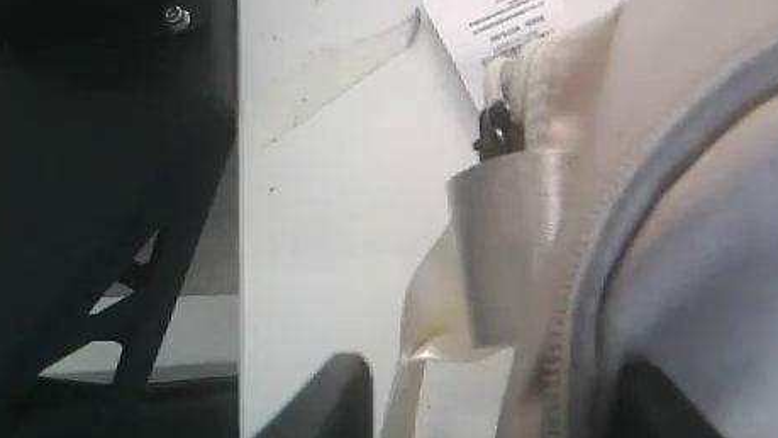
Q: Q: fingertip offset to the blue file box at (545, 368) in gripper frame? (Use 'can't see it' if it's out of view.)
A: can't see it
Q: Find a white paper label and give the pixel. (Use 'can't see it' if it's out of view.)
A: (495, 19)
